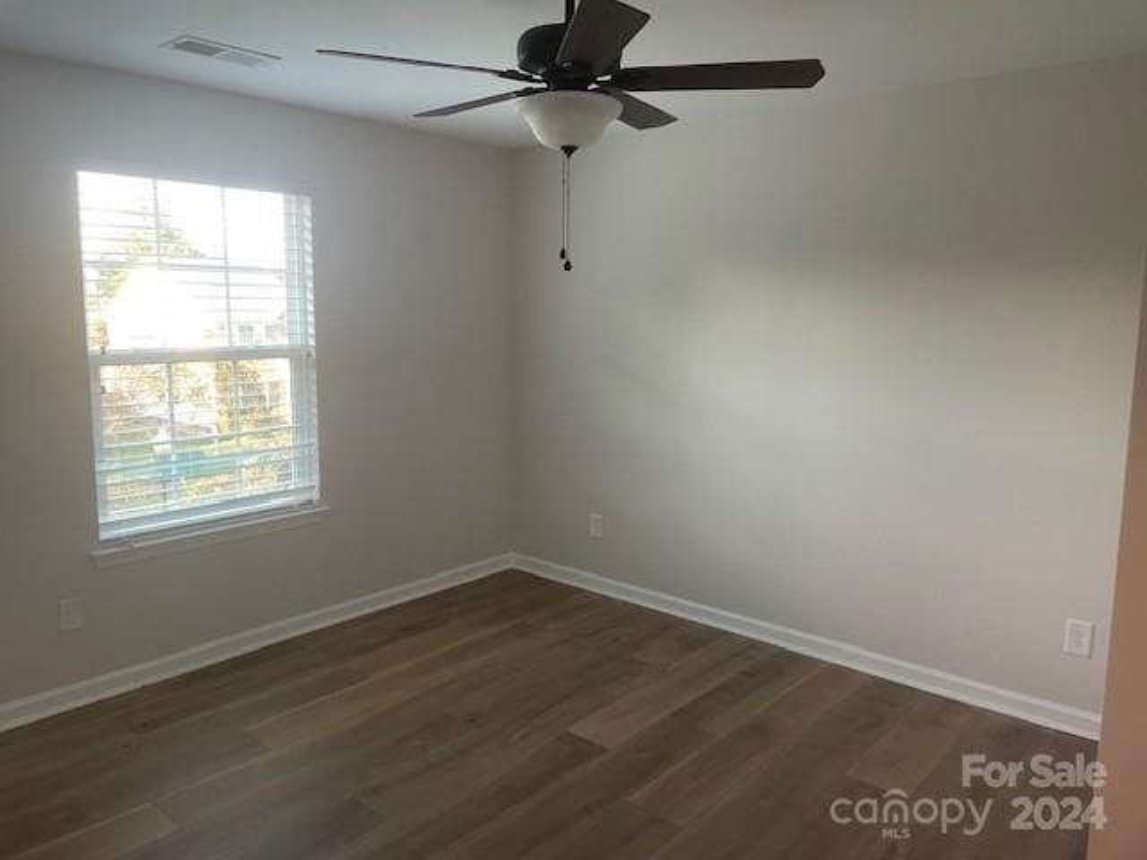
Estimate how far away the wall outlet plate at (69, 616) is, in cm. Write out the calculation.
Edge pixels: (71, 597), (71, 631)
Real size ≈ 12.7 cm
Size in the image = 631 − 597 = 34 px
Focal length ≈ 860 px
Distance = focal length × real size ÷ size in the image = 860 × 12.7 ÷ 34 = 321.2 cm
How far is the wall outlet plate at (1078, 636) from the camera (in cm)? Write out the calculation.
Edge pixels: (1078, 619), (1078, 656)
Real size ≈ 13.6 cm
Size in the image = 656 − 619 = 37 px
Distance = focal length × real size ÷ size in the image = 860 × 13.6 ÷ 37 = 316.1 cm
